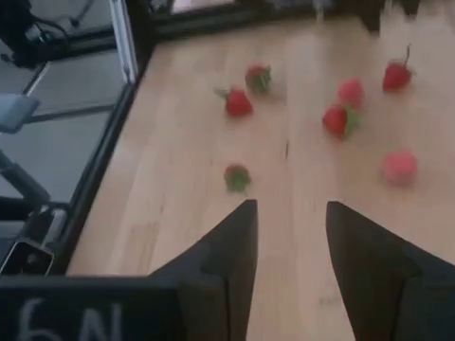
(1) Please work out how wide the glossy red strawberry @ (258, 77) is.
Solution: 0.034 m.
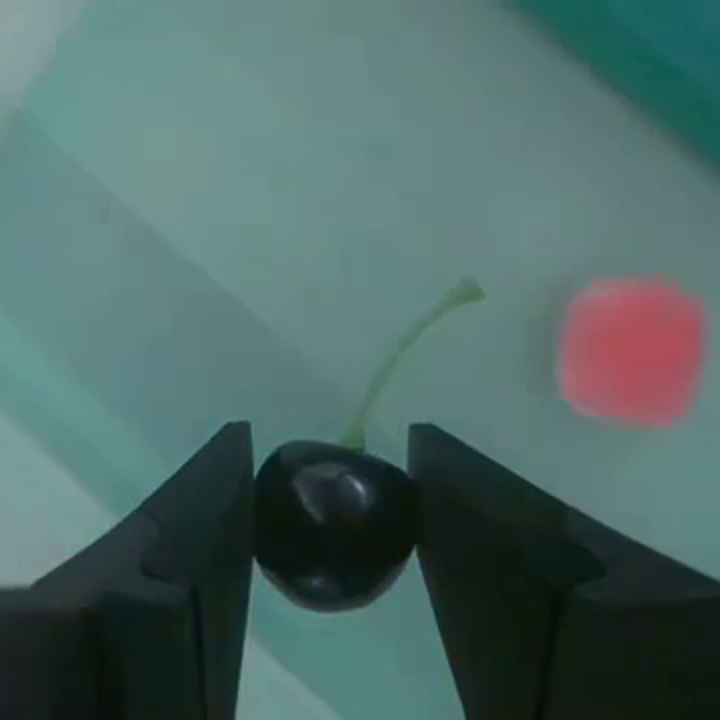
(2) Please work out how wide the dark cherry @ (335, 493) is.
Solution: 0.024 m.
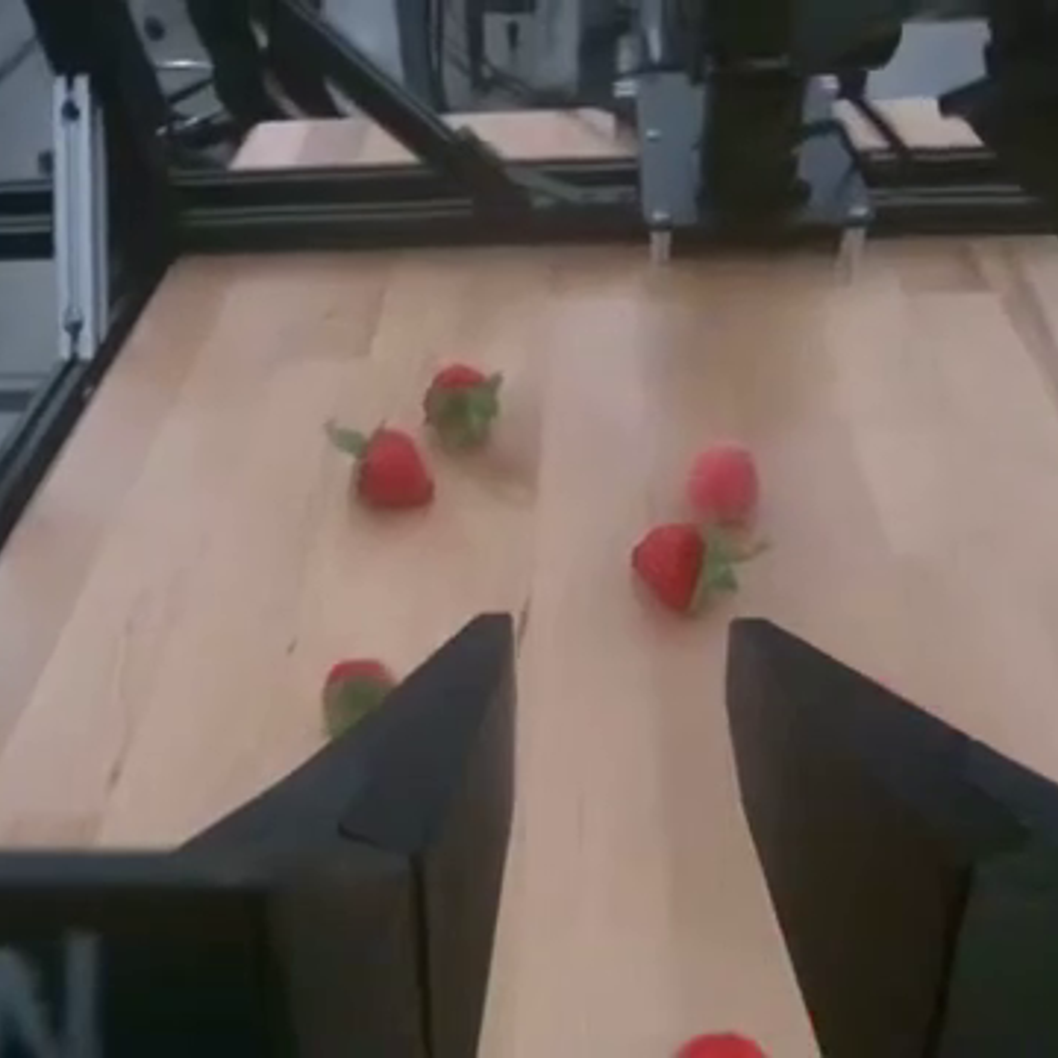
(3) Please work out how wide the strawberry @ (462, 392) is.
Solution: 0.033 m.
